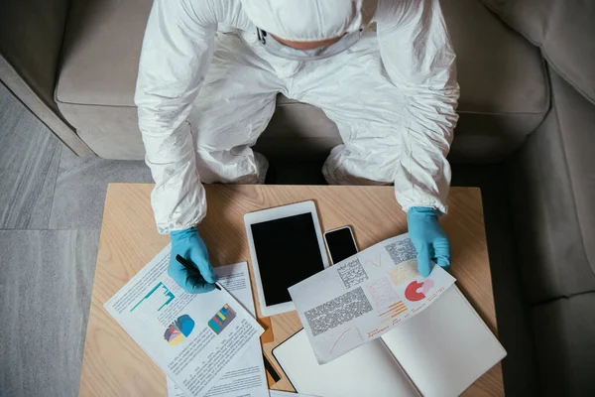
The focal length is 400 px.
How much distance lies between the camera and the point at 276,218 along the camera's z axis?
0.83 meters

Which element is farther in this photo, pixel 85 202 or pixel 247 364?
pixel 85 202

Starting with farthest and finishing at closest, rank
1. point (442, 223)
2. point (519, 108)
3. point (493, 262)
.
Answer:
point (493, 262)
point (519, 108)
point (442, 223)

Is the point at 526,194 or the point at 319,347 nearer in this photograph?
the point at 319,347

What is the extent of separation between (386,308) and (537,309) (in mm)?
639

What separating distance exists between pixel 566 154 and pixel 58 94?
1.23 meters

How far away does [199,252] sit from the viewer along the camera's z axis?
77cm

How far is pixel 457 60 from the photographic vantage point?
3.23 ft

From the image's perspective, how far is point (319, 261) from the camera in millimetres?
801

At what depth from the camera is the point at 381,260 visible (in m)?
0.78

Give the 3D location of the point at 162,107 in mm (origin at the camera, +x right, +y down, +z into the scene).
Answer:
(-248, -166, 731)

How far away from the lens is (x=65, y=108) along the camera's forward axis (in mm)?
972

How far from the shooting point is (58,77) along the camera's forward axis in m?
0.95

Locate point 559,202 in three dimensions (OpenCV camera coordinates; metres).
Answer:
(0.66, 0.01, 1.01)

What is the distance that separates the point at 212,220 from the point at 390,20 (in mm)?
506

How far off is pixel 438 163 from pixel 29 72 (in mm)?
904

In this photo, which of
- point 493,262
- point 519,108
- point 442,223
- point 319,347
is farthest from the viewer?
point 493,262

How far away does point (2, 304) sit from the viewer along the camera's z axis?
1.14 meters

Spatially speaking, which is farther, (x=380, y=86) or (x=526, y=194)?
(x=526, y=194)

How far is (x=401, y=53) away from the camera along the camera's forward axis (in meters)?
0.75

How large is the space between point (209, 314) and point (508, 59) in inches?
36.4

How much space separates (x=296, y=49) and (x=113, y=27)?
1.94 feet

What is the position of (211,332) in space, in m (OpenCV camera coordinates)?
(-0.16, 0.25, 0.74)
